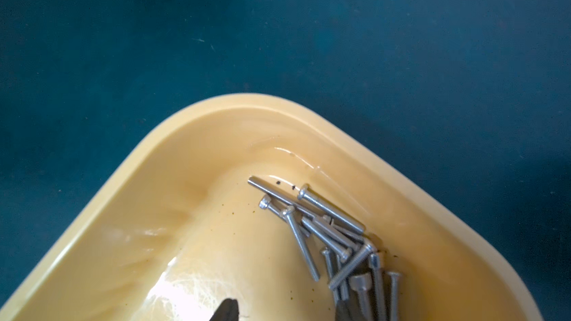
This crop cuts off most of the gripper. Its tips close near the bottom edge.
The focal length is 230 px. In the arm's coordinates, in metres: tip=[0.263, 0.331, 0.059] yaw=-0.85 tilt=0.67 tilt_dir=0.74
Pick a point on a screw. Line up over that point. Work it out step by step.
Screw: pixel (287, 213)
Going straight down, the gripper lands at: (282, 289)
Offset right in the picture ≈ 0.004 m
Offset up in the picture ≈ 0.043 m
Picture right, in the arm's axes = (cos(yaw), sin(yaw)) = (cos(-0.85), sin(-0.85)) = (0.660, -0.751)
Picture up, in the arm's axes = (-sin(yaw), cos(yaw)) = (0.751, 0.660)
Move = offset right · picture right + offset up · picture up = 0.004 · (0.660, -0.751) + 0.043 · (0.751, 0.660) = (0.035, 0.025) m
New position = tip + move = (0.263, 0.331) + (0.035, 0.025) = (0.298, 0.356) m
Distance to move = √(0.035² + 0.025²) = 0.043 m
Lined up before moving (within 0.02 m)? 0.043 ≥ 0.02, so no
